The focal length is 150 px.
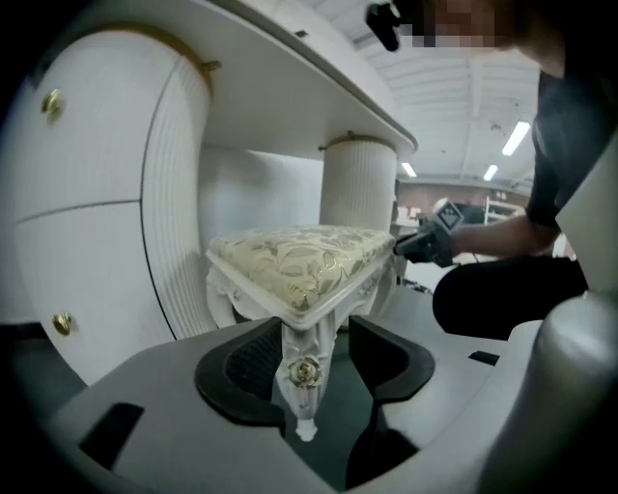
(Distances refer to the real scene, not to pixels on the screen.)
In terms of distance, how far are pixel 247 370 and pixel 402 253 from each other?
0.33 meters

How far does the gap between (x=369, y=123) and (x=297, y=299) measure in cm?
42.2

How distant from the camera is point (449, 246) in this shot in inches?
10.02

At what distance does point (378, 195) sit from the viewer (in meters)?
0.41

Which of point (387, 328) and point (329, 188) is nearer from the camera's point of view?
point (387, 328)

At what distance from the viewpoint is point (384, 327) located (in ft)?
0.23

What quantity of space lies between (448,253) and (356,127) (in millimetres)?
388

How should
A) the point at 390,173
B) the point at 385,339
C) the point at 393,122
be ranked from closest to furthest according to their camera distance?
1. the point at 385,339
2. the point at 393,122
3. the point at 390,173

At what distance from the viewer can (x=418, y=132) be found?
2.33 m

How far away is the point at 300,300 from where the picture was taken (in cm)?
9.8

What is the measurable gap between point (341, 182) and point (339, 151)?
3.86 inches

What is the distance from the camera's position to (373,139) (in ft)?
1.15

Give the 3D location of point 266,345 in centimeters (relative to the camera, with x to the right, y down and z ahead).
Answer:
(-2.5, 5.5, 6.9)

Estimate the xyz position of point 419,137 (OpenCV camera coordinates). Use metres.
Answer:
(2.480, -2.550, 2.465)

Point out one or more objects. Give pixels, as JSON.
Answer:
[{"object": "carved white leg", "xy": [306, 370]}]

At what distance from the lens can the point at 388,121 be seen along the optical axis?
0.27m

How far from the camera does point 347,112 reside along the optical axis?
0.26 metres
